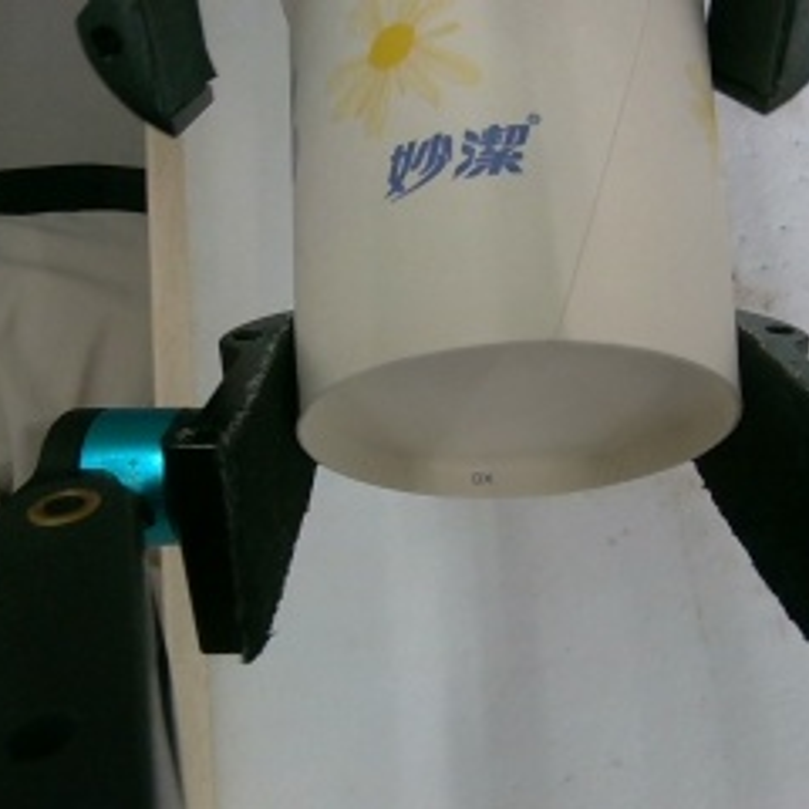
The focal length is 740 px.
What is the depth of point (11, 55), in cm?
96.4
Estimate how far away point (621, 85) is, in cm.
7.8
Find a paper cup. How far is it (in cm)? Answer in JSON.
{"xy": [514, 325], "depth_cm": 7.1}
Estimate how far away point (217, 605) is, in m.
0.08
